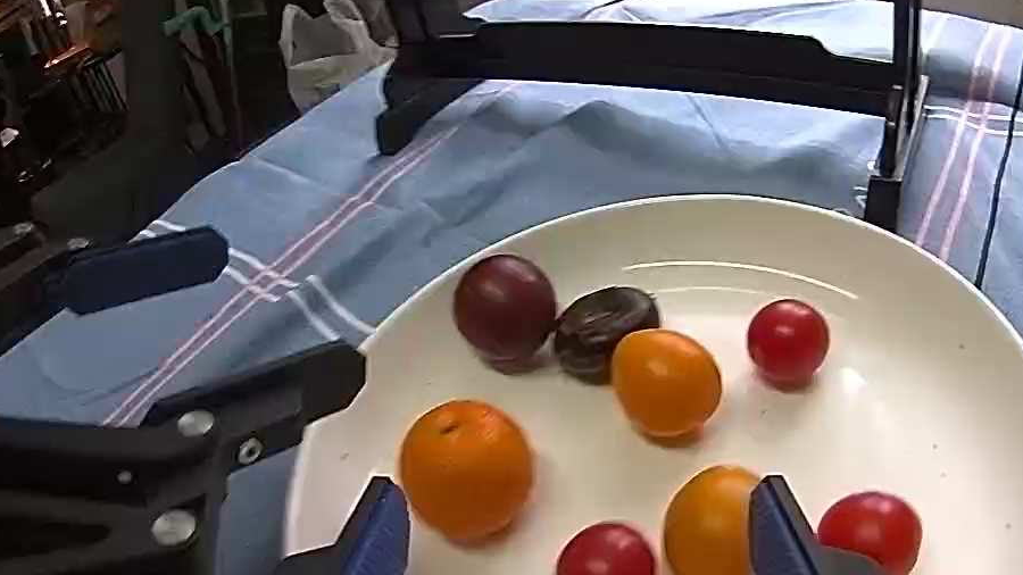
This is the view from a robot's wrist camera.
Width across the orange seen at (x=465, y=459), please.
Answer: 1.7 inches
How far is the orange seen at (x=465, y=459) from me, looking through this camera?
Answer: 8.3 inches
